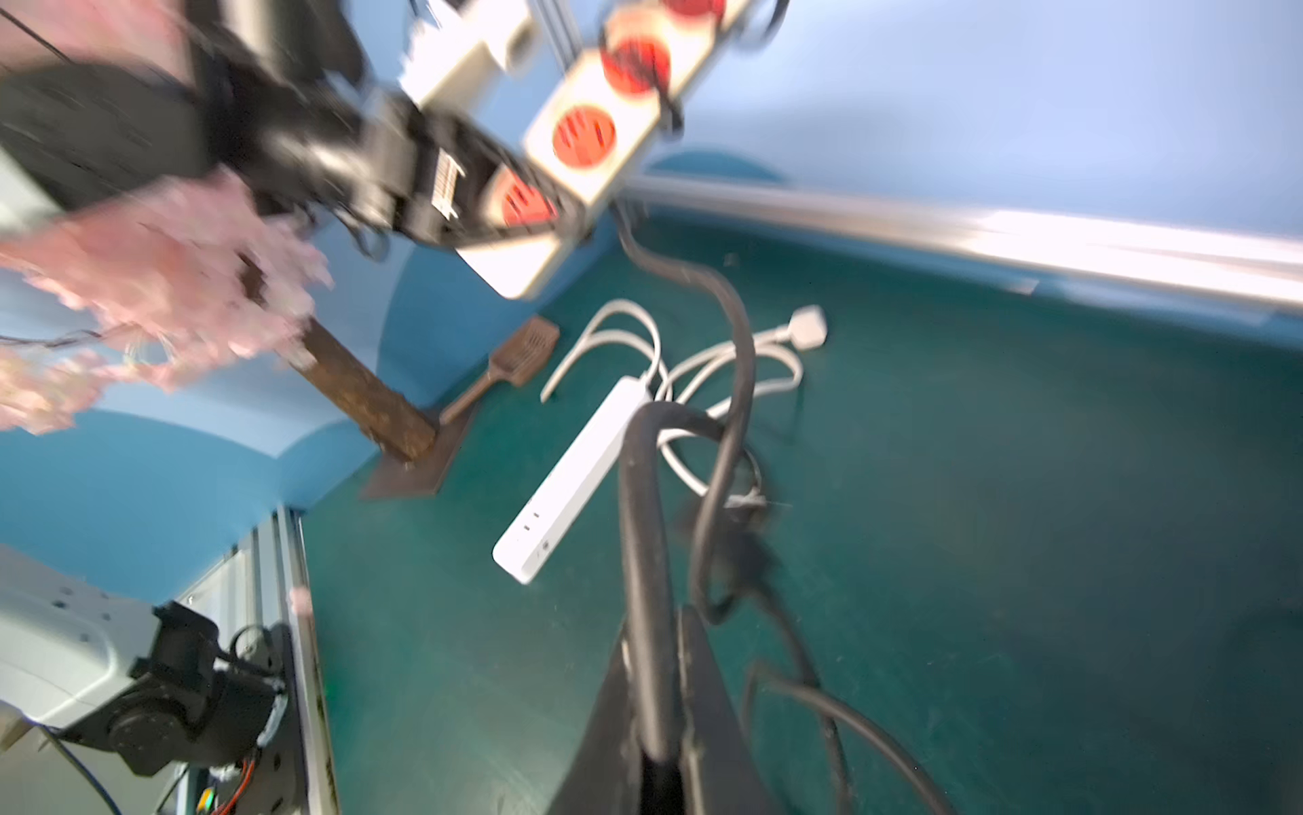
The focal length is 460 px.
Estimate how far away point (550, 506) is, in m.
0.467
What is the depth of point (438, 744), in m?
0.377
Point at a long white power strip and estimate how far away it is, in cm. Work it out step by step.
Pixel: (526, 545)
Edges: (507, 571), (646, 385)
Apparent span = sqrt((646 - 507)^2 + (571 - 385)^2) = 232 px
Real span ≈ 23.3 cm
Distance from the camera = focal length * real span / apparent span = 460 * 23.3 / 232 = 46.2 cm
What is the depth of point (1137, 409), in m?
0.348
